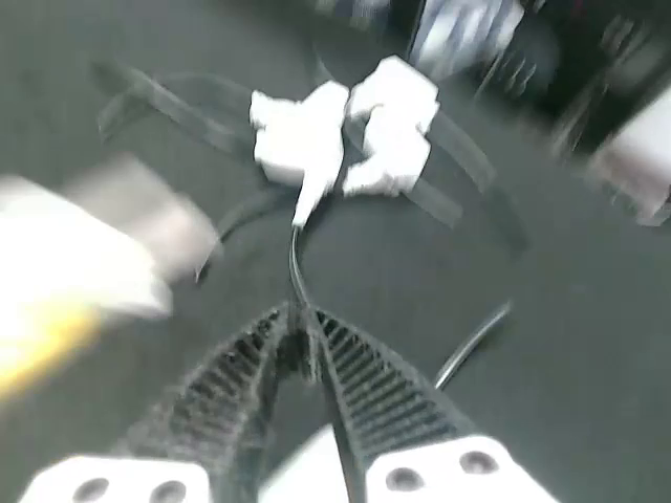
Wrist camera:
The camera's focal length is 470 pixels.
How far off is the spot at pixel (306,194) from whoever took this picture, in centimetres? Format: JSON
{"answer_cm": 30}
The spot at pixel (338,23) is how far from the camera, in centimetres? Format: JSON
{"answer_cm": 44}
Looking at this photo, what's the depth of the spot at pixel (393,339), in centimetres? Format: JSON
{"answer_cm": 29}
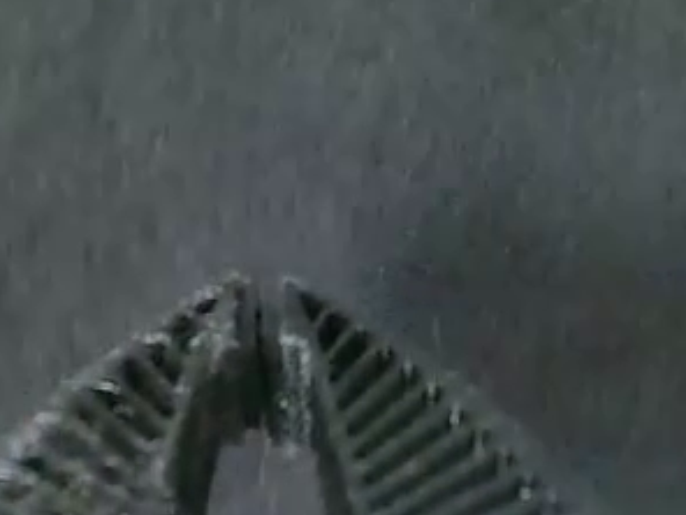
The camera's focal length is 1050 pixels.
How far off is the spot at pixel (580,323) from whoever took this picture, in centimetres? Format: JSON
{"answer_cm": 16}
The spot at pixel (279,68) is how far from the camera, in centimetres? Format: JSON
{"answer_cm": 16}
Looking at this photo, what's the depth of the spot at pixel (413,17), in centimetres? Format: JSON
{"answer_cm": 16}
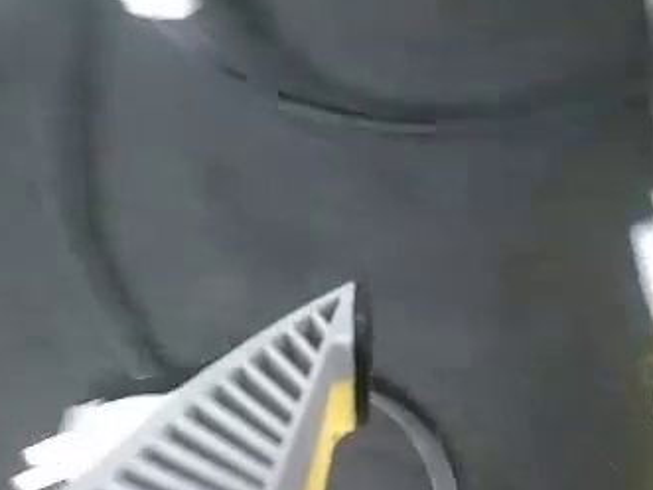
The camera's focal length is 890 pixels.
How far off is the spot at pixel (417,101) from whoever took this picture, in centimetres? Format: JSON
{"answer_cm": 23}
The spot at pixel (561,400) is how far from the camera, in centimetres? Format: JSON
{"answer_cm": 25}
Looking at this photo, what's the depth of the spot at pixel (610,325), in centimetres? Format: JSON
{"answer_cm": 24}
